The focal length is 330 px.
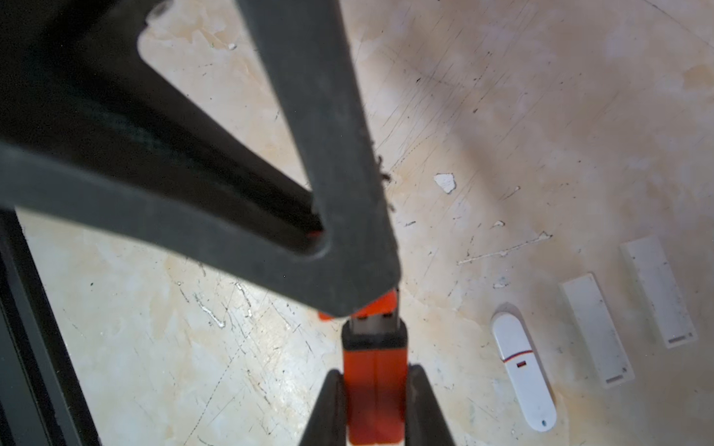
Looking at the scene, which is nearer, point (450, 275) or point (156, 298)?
point (450, 275)

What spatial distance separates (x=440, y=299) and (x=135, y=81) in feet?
0.588

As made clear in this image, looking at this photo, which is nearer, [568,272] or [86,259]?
[568,272]

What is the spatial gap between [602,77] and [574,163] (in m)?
0.056

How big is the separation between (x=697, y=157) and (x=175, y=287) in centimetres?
33.1

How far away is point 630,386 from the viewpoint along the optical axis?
0.187 metres

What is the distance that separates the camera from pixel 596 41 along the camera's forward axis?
197mm

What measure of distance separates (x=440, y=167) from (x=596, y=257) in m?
0.105

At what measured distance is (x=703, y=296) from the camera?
0.184 m

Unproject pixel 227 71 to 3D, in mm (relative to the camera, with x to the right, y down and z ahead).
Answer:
(-89, -98, 225)

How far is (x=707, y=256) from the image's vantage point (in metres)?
0.184

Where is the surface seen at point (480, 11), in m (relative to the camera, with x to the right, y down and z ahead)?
(0.082, -0.131, 0.207)

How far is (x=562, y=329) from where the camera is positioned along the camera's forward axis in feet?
0.630

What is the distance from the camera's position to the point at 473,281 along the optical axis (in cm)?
19.9

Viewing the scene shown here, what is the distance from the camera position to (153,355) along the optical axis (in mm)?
220

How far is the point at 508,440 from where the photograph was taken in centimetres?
19.3

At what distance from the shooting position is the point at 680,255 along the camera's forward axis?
0.611ft

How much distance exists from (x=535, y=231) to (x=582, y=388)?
8.6 centimetres

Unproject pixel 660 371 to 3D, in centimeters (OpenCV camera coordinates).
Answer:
(17.1, 7.8, 18.5)

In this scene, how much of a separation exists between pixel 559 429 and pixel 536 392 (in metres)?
0.026
